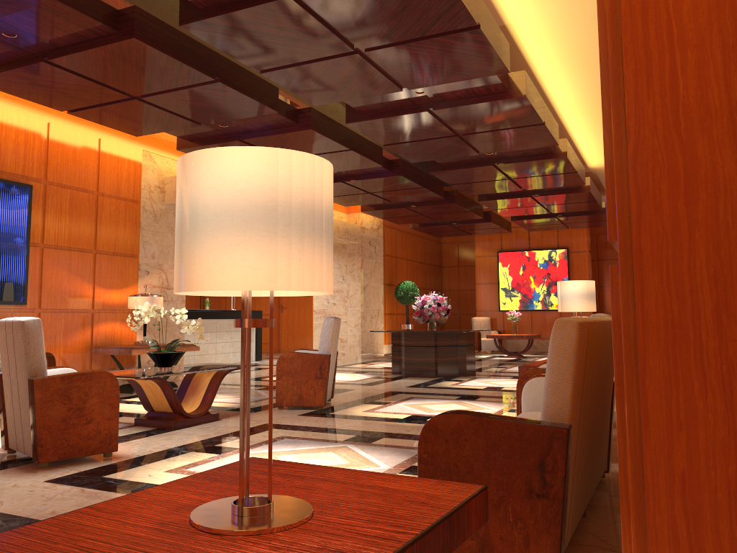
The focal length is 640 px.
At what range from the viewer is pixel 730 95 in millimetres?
1145

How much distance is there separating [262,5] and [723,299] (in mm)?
4377

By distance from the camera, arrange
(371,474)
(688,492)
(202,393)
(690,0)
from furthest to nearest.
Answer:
(202,393)
(371,474)
(690,0)
(688,492)

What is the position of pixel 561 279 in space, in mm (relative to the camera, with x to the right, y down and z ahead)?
(5342, 798, 17694)

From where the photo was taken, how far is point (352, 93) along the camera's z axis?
6.68 m

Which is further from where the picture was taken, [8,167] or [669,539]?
[8,167]

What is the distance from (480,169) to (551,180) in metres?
1.60

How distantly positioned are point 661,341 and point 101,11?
5.39m

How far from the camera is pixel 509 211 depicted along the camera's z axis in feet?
46.2

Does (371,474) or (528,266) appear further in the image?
(528,266)

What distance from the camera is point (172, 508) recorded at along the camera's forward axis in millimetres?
1370

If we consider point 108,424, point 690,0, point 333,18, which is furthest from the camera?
point 333,18

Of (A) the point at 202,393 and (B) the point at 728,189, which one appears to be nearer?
(B) the point at 728,189

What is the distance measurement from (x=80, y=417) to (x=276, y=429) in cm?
173

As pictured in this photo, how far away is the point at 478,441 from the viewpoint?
231cm

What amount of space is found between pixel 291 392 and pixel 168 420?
1.42m

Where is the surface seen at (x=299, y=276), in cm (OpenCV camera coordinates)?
(-14, 5, 124)

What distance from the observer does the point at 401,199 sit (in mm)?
12638

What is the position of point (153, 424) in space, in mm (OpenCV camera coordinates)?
(-1886, 1523, 5600)

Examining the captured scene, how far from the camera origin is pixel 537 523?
2197 millimetres

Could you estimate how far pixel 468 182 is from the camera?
36.3ft

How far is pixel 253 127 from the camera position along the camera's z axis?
813 centimetres

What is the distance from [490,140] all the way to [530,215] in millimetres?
7207
